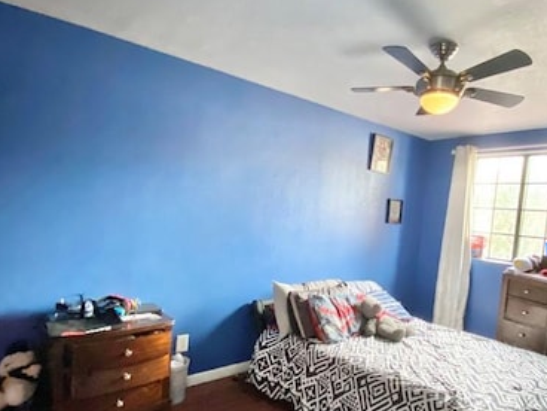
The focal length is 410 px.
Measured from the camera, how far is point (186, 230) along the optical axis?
10.1 ft

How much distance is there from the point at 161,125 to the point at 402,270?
2.90 metres

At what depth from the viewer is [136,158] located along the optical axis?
2866mm

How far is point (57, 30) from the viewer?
8.64ft

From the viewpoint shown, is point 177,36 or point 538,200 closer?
point 177,36

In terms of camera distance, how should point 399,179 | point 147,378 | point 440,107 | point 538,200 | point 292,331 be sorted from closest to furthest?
point 440,107
point 147,378
point 292,331
point 538,200
point 399,179

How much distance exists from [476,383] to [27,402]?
2.40 metres

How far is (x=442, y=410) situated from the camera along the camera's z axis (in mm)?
1789

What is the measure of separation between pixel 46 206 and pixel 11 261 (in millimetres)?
353

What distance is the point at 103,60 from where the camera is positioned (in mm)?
2754

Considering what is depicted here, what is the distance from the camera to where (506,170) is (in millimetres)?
3838

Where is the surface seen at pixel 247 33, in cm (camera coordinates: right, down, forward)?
(-12, -94, 243)

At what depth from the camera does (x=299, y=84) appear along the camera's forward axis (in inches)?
125

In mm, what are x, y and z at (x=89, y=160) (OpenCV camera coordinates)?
(-1073, -255, 2727)

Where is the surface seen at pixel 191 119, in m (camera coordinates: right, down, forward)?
(-0.54, -0.58, 3.05)

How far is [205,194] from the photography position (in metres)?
3.13

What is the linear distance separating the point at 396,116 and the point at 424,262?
5.66ft

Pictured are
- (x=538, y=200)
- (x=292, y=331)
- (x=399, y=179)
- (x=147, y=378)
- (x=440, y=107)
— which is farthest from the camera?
(x=399, y=179)

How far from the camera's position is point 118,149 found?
2.81m

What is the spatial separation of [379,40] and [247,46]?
82 cm

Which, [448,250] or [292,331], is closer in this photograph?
[292,331]

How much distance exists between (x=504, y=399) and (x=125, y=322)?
214 cm
